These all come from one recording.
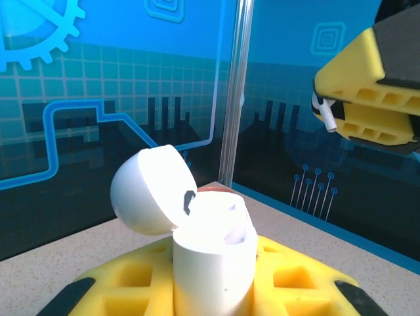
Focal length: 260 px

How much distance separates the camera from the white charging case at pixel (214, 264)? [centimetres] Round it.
5 centimetres
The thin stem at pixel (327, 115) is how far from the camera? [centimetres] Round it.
16 centimetres
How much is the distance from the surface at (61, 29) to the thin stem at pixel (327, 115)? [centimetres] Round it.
50 centimetres
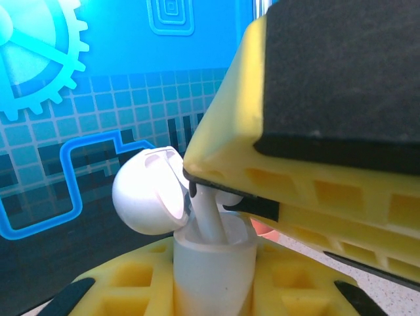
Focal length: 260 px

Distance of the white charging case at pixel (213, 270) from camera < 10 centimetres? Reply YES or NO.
YES
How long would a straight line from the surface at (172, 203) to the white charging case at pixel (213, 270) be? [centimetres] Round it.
2 centimetres
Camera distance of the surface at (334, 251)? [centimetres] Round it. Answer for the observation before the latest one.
59 centimetres
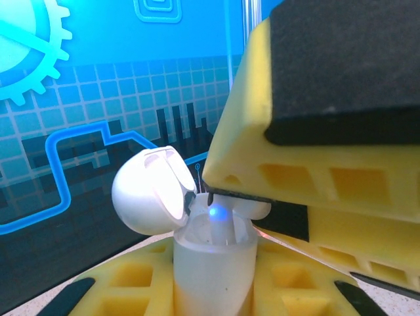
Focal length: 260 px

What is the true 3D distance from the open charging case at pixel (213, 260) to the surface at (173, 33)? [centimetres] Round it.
61 centimetres
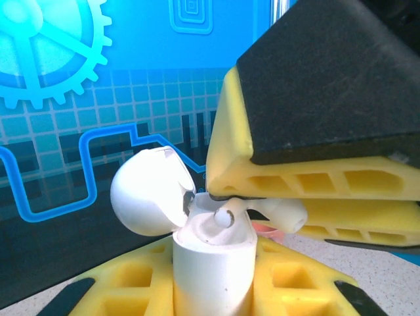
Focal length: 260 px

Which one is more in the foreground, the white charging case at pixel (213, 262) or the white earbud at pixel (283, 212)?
the white charging case
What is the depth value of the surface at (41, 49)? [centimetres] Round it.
42 centimetres
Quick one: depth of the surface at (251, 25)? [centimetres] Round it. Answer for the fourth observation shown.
68 centimetres
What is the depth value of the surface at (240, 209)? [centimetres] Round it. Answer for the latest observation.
7 centimetres
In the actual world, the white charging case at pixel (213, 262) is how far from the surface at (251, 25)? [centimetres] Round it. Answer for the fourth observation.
74 centimetres
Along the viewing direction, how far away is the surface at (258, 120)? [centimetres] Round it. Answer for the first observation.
82 centimetres
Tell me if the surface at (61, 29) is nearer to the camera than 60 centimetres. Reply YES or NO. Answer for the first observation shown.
YES
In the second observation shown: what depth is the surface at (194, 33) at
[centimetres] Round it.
60 centimetres
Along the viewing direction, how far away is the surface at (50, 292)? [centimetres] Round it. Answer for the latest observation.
49 centimetres
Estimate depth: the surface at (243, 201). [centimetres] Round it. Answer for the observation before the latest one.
6 centimetres
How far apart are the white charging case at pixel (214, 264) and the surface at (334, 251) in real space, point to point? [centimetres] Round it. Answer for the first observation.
64 centimetres
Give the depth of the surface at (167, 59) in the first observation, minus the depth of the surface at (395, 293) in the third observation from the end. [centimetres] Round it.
20 centimetres
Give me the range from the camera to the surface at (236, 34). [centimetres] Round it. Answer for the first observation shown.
77 centimetres
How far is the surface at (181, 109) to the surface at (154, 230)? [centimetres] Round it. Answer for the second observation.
57 centimetres
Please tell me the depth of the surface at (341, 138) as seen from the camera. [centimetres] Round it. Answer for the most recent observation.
4 centimetres
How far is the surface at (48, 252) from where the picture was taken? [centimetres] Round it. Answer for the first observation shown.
51 centimetres
